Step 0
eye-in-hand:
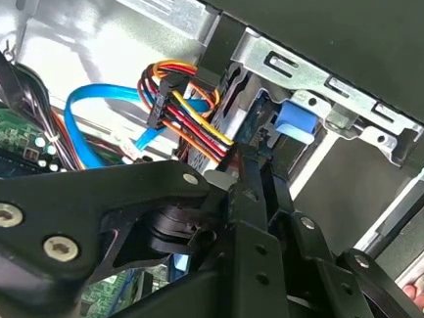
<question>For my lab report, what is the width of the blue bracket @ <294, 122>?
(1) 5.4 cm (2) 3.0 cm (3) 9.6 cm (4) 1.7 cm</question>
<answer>4</answer>
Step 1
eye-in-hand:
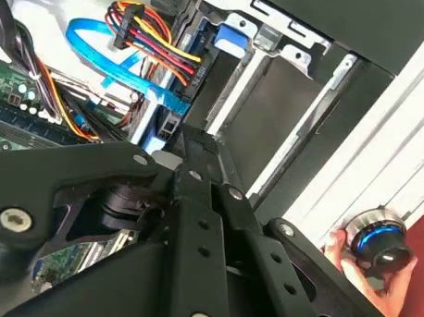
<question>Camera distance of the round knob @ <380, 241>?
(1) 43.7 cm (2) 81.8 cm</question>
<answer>1</answer>
